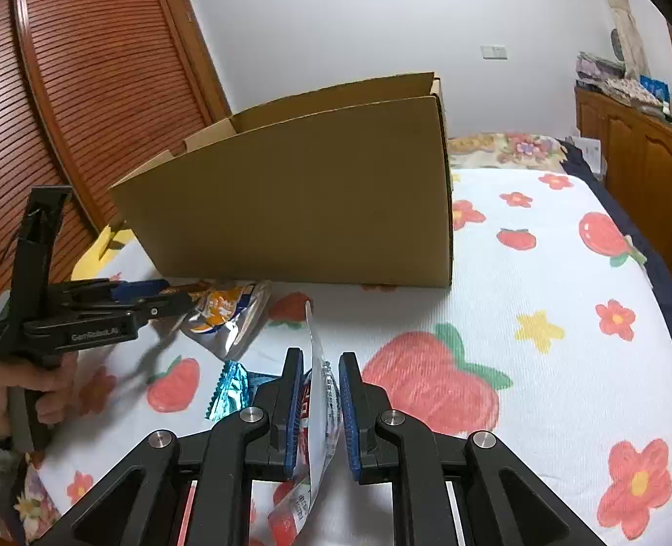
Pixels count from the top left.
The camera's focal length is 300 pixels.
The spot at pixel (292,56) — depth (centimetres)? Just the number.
164.3
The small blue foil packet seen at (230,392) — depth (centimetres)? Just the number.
13.6
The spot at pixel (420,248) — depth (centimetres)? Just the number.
17.5
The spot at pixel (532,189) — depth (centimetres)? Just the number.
26.3
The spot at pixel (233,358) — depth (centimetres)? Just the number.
18.7
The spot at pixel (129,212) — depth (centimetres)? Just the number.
24.1
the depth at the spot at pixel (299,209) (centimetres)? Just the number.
18.2
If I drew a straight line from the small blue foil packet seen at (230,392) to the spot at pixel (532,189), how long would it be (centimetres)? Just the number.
33.0
